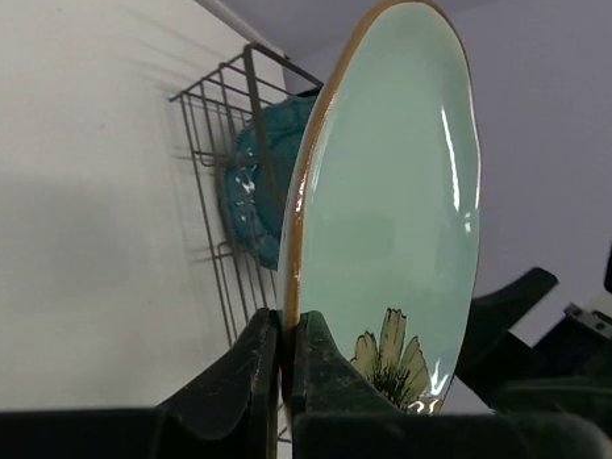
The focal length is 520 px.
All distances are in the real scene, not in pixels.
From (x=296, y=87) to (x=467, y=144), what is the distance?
741 mm

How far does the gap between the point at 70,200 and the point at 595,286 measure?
725 mm

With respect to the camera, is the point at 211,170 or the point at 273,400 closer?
the point at 273,400

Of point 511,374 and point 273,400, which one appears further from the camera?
point 511,374

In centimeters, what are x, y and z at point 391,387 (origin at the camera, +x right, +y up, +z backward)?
(3.4, -6.3, -20.3)

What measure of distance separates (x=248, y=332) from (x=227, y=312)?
456mm

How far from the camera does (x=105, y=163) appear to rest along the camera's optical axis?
16.96 inches

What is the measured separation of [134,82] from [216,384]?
0.456 meters

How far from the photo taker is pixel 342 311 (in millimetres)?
174

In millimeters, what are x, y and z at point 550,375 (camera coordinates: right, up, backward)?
(158, -94, -323)

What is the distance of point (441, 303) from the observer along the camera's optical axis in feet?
0.753

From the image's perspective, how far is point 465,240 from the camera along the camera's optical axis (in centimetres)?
23.9

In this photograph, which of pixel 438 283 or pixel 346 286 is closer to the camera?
pixel 346 286

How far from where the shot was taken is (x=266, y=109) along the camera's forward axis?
58.5 cm

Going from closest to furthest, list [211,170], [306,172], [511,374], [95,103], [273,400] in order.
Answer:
[273,400], [306,172], [511,374], [95,103], [211,170]

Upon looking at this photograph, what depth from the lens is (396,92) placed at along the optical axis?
18.3cm

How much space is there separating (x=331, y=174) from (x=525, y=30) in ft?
2.547

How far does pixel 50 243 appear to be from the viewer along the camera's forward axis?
36.2 centimetres

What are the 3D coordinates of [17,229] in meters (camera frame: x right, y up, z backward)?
(-0.190, 0.000, -0.339)

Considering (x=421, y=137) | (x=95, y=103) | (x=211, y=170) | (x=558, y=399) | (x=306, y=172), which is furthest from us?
(x=211, y=170)

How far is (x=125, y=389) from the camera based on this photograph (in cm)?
40.1

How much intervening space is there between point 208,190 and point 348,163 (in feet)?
1.395

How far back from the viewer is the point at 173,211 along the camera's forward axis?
507 millimetres
